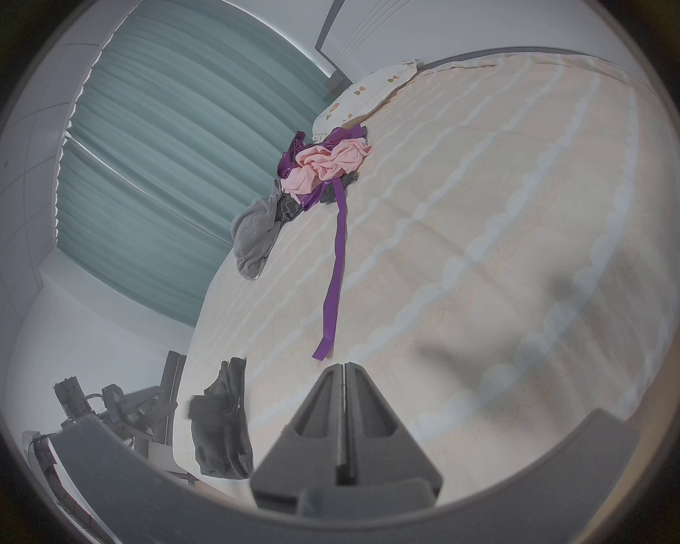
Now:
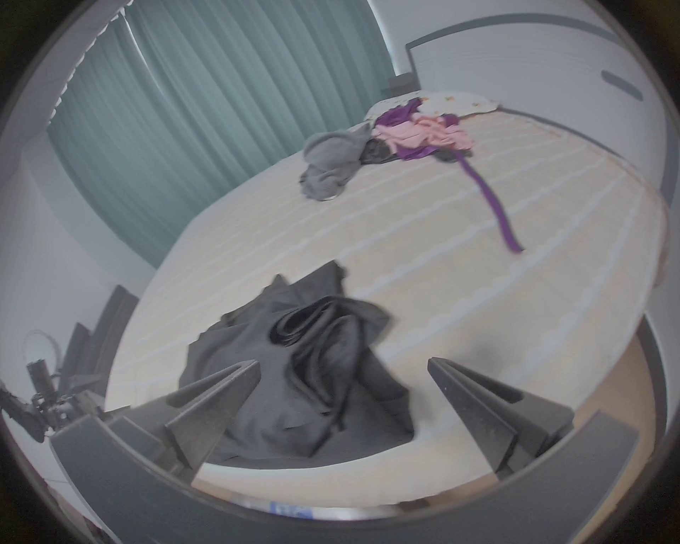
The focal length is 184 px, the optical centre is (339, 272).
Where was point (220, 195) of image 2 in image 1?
[228, 253]
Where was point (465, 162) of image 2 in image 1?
[345, 196]
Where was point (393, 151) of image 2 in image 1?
[298, 202]
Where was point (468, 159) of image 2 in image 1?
[349, 189]
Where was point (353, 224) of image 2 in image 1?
[256, 313]
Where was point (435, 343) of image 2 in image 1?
[261, 429]
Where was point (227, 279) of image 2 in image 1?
[215, 356]
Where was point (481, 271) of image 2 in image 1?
[292, 378]
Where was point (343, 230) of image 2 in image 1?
[252, 319]
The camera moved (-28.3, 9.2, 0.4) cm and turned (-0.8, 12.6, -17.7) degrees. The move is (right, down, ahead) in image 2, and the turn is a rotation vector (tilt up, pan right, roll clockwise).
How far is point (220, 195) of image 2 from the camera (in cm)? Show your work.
Match in image 1: (228, 253)
Lens distortion: too large to triangulate
Depth by eye ≈ 144.9 cm
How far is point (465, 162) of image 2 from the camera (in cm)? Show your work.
Match in image 1: (345, 196)
Lens distortion: too large to triangulate
Depth by eye ≈ 30.0 cm
